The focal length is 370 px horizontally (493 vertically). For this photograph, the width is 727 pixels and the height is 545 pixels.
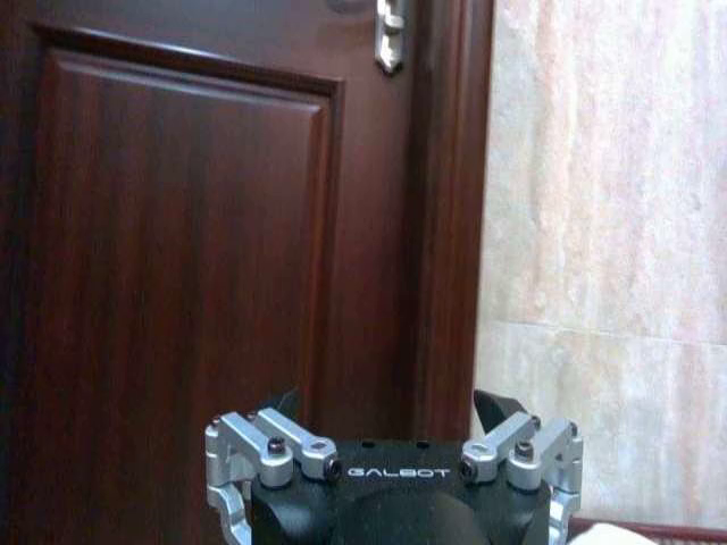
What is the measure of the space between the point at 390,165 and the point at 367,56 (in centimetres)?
13.2

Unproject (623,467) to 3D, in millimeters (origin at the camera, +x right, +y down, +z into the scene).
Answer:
(359, 210, 523)

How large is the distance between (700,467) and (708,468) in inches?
0.53

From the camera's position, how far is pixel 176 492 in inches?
20.75

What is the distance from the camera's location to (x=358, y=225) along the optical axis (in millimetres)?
568

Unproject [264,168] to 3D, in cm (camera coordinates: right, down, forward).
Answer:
(-15.9, -11.5, 54.9)

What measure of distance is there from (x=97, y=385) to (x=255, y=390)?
21.5 centimetres

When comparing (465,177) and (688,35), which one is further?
(688,35)

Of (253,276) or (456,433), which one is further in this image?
(253,276)

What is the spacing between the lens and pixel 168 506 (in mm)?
525

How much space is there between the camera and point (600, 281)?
0.526m

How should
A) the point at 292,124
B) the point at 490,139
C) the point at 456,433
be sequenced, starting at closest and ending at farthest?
the point at 456,433 → the point at 490,139 → the point at 292,124

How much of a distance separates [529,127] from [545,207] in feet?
0.281

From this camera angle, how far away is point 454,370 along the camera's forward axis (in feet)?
1.533

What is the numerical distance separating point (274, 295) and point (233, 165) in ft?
0.511

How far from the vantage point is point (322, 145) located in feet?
1.847

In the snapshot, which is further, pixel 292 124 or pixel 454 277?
pixel 292 124

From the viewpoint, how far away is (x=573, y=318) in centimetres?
51.7

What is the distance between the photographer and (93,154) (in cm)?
51.1

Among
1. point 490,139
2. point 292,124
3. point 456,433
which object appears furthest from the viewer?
point 292,124

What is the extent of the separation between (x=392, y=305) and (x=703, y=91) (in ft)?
1.739

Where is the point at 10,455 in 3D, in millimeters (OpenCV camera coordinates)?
(-485, 187, 493)

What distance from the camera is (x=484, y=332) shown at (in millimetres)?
496
